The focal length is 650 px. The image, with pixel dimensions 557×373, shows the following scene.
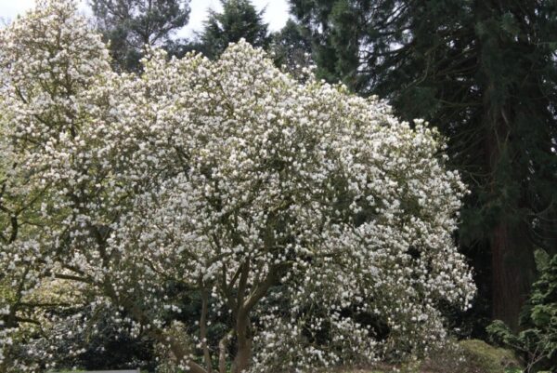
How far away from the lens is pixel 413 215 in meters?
7.63

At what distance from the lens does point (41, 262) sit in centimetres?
739

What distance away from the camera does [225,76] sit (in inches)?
279

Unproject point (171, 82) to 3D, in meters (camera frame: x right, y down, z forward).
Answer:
(-1.20, -1.17, 7.31)

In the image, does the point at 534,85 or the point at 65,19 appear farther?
the point at 534,85

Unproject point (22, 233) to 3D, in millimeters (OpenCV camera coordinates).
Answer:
(-3130, 579, 7977)

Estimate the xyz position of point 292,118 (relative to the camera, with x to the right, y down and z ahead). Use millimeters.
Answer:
(142, -669, 6438)

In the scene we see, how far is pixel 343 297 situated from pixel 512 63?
6.65 meters

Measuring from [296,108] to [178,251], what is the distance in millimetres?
2004

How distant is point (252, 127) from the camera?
6602 mm

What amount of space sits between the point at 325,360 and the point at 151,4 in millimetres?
24765

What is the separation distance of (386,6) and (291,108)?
7789 millimetres

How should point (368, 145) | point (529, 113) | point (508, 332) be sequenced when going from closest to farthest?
point (368, 145)
point (508, 332)
point (529, 113)

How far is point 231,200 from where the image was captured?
6.71m

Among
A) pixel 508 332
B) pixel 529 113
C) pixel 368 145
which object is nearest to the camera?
pixel 368 145

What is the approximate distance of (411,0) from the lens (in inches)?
527

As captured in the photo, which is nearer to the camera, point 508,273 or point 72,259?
point 72,259

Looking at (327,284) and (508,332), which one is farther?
(508,332)

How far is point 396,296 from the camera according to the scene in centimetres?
761

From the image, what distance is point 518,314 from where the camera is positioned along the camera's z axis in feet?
41.8

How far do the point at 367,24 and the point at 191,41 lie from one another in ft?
55.7

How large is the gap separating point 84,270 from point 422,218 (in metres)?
3.98

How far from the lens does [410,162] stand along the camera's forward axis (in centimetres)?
715
